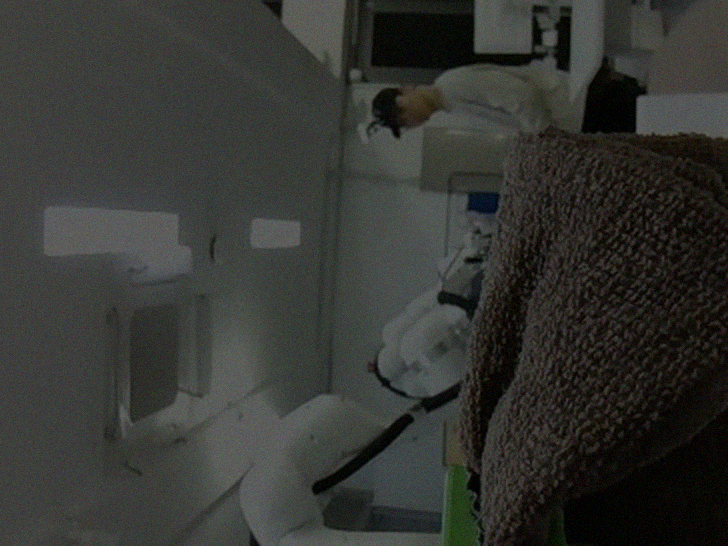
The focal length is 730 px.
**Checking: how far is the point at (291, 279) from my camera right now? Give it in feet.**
16.4 feet

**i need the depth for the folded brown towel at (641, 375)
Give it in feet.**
0.3 feet

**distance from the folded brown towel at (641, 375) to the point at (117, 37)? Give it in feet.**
10.2 feet

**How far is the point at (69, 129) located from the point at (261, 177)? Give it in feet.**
6.4 feet

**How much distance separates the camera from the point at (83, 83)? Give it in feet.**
8.6 feet

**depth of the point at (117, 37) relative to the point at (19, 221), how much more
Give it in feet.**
1.7 feet

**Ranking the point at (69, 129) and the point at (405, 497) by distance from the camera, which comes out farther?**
The point at (405, 497)

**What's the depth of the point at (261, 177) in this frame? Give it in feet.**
14.6 feet

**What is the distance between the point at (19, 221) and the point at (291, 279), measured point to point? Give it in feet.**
9.1 feet

